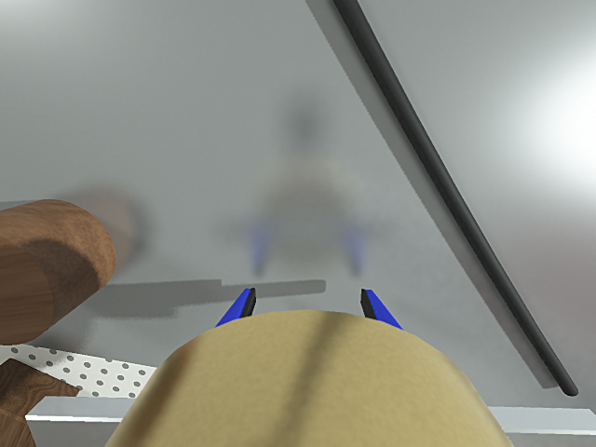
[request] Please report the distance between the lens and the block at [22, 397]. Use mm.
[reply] 144
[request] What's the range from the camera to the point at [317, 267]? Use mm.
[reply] 133
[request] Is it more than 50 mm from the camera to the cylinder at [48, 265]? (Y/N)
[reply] Y
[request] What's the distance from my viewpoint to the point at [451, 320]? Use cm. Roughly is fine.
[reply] 14
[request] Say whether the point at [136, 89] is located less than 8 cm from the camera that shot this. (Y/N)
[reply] N
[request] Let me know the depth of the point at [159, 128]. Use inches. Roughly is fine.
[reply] 5
